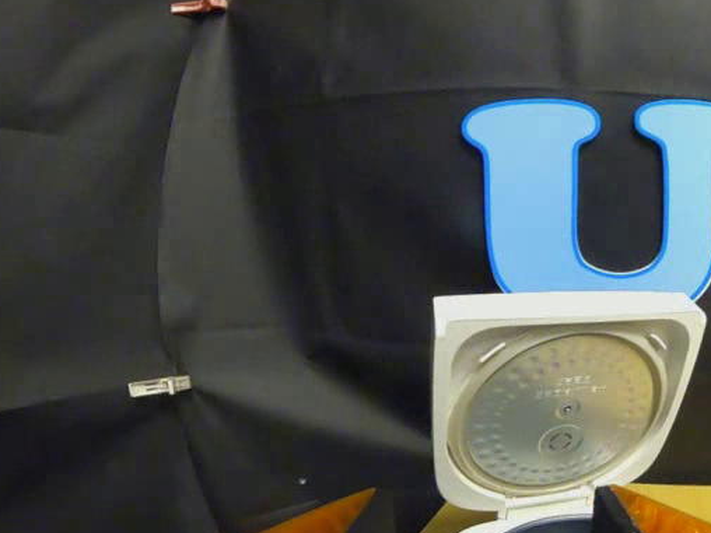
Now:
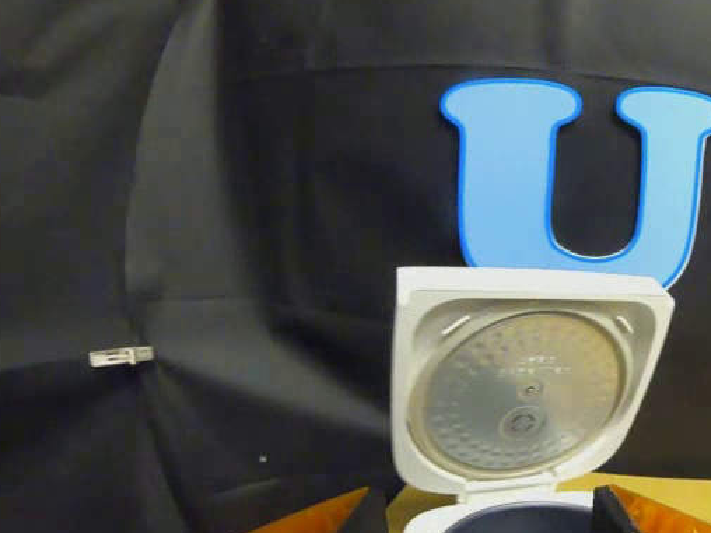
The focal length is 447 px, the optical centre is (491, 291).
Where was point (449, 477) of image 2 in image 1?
[490, 495]
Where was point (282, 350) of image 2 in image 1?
[319, 375]
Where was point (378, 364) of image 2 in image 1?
[416, 388]
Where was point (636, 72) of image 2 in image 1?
[651, 85]
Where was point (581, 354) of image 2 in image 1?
[616, 373]
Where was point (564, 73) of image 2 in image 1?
[581, 91]
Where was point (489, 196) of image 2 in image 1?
[516, 218]
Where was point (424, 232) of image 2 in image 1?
[454, 257]
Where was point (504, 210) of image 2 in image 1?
[532, 231]
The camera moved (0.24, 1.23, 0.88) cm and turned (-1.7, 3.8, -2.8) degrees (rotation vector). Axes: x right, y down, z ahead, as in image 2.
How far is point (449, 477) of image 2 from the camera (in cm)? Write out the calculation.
In image 1: (490, 495)
Lens distortion: too large to triangulate
Depth ≈ 40.2 cm
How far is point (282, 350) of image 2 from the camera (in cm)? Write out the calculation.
In image 1: (319, 375)
Lens distortion: too large to triangulate
Depth ≈ 65.7 cm
